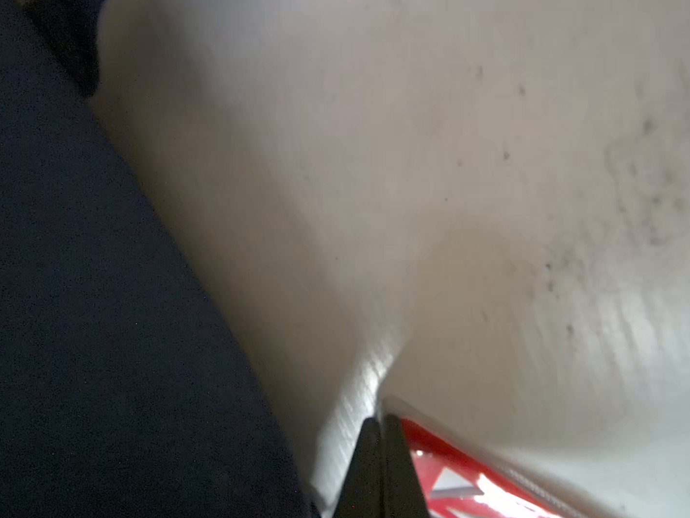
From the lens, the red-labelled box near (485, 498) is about 9 centimetres away.
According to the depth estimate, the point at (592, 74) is 6 centimetres from the camera.
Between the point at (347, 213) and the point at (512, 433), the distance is 7 centimetres.
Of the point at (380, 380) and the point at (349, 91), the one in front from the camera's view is the point at (349, 91).
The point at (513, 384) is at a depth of 8 centimetres.
